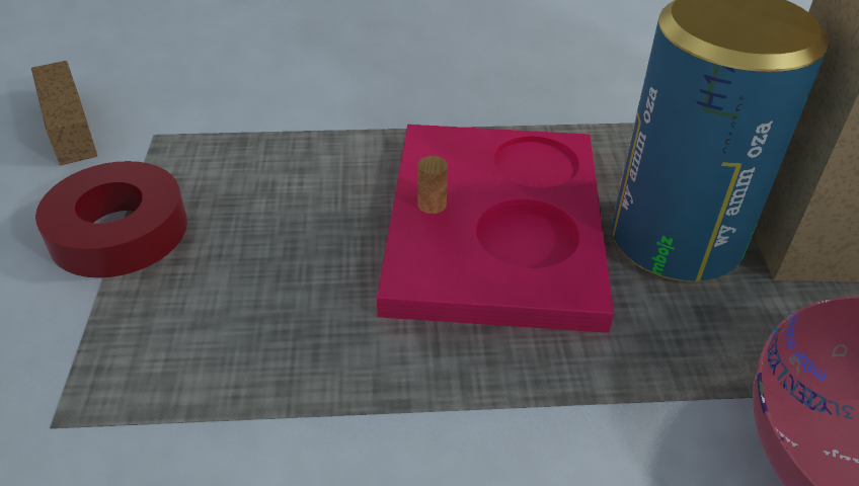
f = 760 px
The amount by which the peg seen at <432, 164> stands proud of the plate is 2.5 centimeters.
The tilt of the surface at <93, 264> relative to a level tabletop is 90°.
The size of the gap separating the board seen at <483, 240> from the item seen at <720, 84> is 0.6 centimeters.
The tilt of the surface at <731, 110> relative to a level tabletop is 90°.
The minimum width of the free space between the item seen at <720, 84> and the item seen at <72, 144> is 29.0 centimeters.
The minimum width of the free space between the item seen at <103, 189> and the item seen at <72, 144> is 3.7 centimeters.
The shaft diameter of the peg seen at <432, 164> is 1.5 centimeters.
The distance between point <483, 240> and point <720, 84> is 13.7 centimeters.
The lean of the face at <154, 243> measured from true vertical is 0°.
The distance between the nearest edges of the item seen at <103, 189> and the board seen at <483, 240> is 10.5 centimeters.
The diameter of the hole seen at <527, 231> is 5.1 centimeters.
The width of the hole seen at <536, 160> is 4.7 centimeters.
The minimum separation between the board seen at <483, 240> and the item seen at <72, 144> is 17.5 centimeters.
